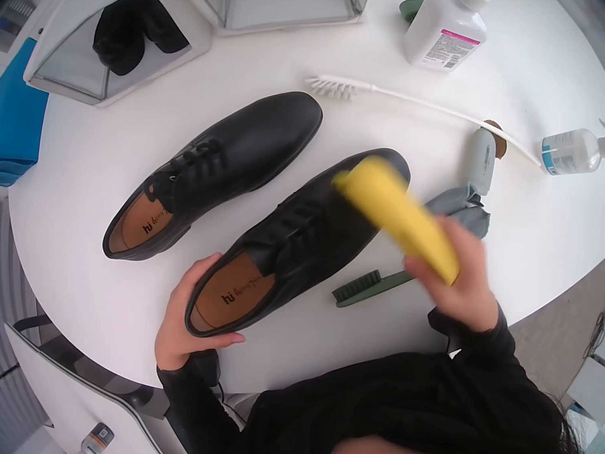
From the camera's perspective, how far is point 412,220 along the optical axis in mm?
173

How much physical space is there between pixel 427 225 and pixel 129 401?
0.735 m

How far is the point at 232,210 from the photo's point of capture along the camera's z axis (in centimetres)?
30.4

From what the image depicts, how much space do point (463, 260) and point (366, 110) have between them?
0.214 m

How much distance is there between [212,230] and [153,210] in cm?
8.3

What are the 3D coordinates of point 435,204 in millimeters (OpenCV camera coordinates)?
(164, -29, 271)

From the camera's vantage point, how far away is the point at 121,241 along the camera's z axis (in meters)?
0.249

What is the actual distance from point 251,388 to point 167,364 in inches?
5.55

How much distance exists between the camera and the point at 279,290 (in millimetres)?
223

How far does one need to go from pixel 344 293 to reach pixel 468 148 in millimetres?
262

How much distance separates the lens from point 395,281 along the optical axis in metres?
0.273

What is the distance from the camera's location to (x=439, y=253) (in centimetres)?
17.6

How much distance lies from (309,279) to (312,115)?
17.9 cm

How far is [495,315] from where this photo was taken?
0.197m

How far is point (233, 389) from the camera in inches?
12.75

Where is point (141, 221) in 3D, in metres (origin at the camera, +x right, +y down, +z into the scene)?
(-0.197, -0.008, 0.256)

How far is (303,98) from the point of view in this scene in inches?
10.16

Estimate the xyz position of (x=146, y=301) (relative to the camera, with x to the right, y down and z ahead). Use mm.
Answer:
(-255, 118, 328)

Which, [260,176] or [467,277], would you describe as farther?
[260,176]
